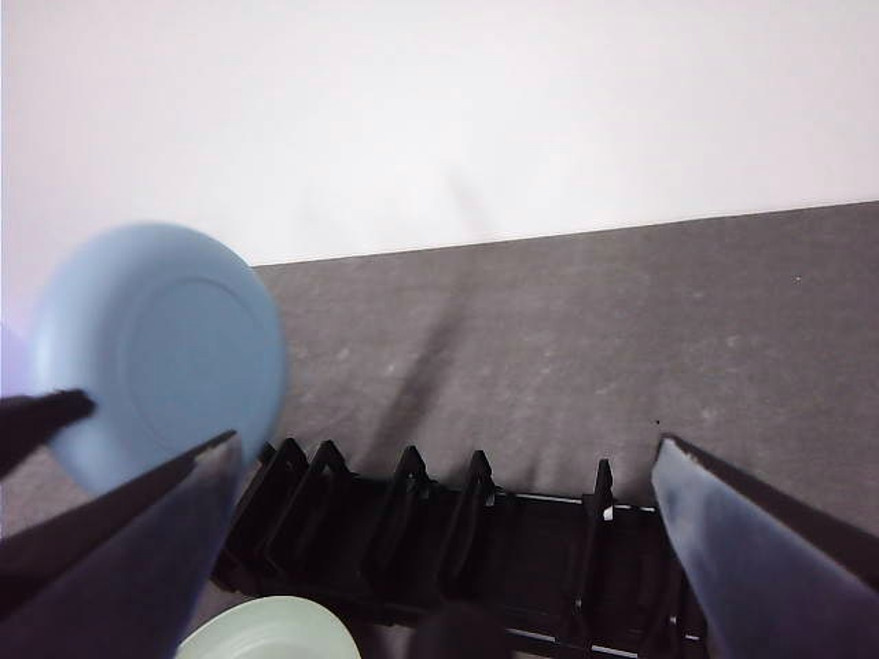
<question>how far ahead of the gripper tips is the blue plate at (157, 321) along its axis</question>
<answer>19.5 cm.</answer>
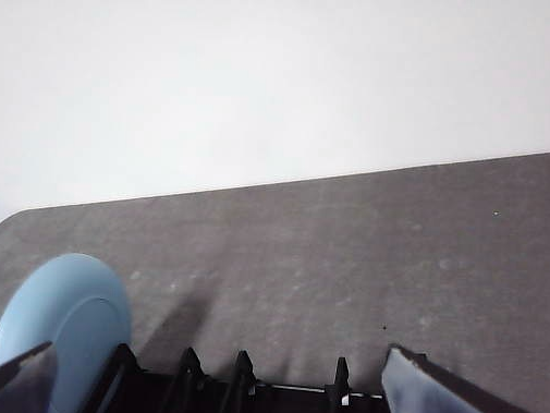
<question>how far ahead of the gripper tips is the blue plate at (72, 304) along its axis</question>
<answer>28.7 cm.</answer>
